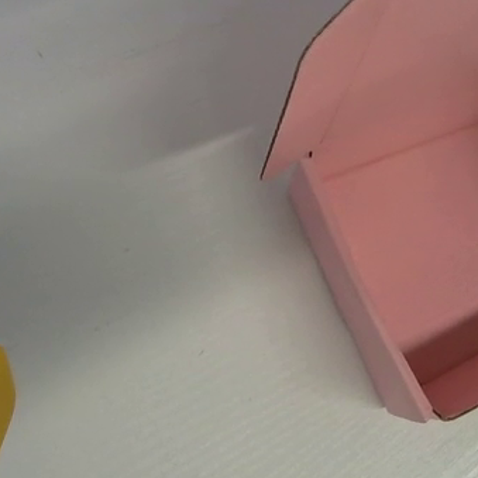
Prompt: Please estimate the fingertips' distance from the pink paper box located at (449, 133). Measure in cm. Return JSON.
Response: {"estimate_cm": 20.1}

